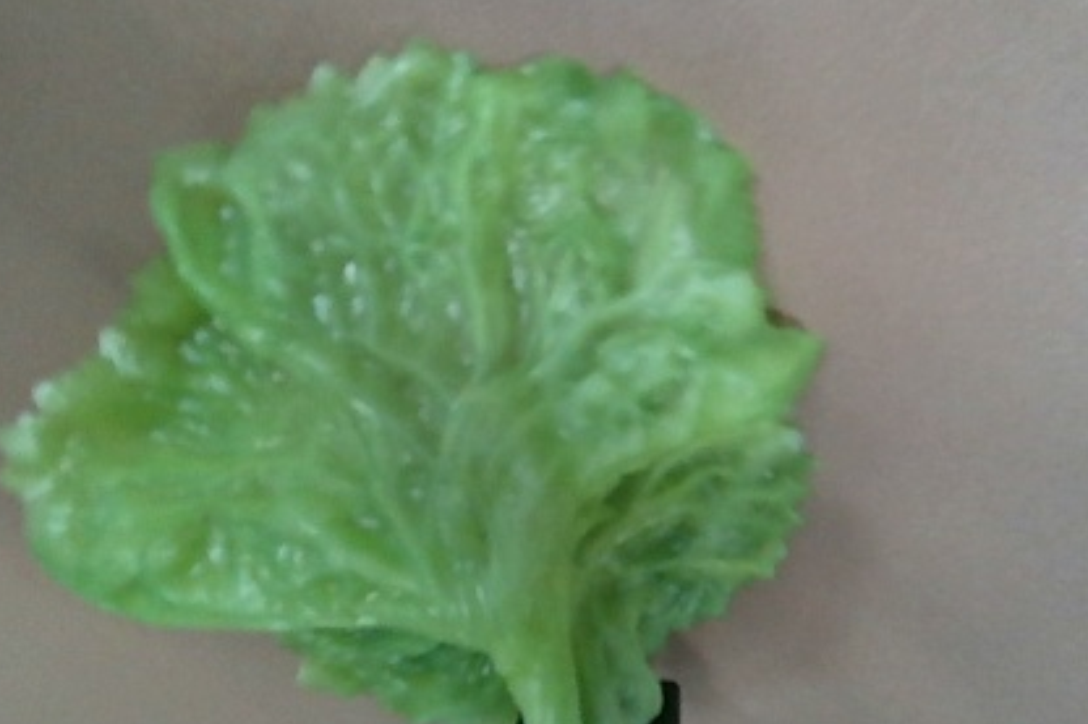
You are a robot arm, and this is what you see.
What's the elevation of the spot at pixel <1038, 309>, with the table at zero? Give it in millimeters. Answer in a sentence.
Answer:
It's 0 mm up.
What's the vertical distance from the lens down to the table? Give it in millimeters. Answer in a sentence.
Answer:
The camera is at 133 mm.
